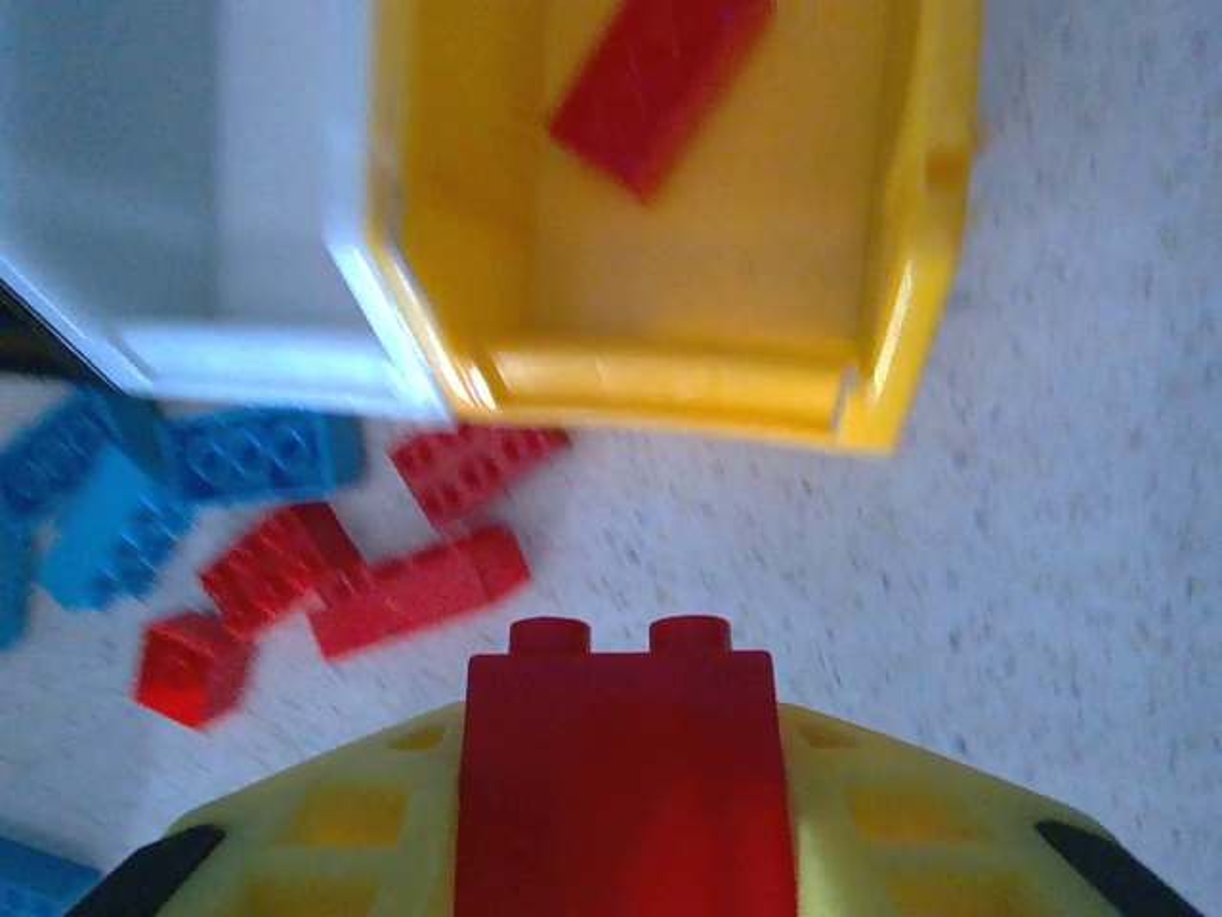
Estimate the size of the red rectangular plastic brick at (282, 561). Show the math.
Actual size ≈ 5.1 cm
Edges: (218, 604), (341, 523)
Size in the image = √((341 − 218)² + (604 − 523)²) = 147 px
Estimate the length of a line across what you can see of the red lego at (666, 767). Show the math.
Actual size ≈ 3.1 cm
Edges: (461, 767), (783, 767)
Size in the image = 783 − 461 = 322 px
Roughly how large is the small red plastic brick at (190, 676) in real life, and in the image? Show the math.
Actual size ≈ 3.8 cm
Edges: (180, 722), (205, 614)
Size in the image = √((205 − 180)² + (722 − 614)²) = 111 px
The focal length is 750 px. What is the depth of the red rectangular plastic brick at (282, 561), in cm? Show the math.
Depth = focal length × actual size / size in the image = 750 × 5.1 / 147 = 26.0 cm
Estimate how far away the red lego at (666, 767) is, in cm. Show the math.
Depth = focal length × actual size / size in the image = 750 × 3.1 / 322 = 7.2 cm
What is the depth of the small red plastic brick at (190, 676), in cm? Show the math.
Depth = focal length × actual size / size in the image = 750 × 3.8 / 111 = 25.7 cm
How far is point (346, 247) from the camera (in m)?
0.163
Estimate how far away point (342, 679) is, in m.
0.271
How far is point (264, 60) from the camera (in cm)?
25.2
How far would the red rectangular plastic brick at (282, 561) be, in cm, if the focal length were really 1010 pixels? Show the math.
Depth = focal length × actual size / size in the image = 1010 × 5.1 / 147 = 35.0 cm
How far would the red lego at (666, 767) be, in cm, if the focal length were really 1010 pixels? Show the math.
Depth = focal length × actual size / size in the image = 1010 × 3.1 / 322 = 9.7 cm
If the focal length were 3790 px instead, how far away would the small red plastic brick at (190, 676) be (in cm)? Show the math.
Depth = focal length × actual size / size in the image = 3790 × 3.8 / 111 = 129.7 cm
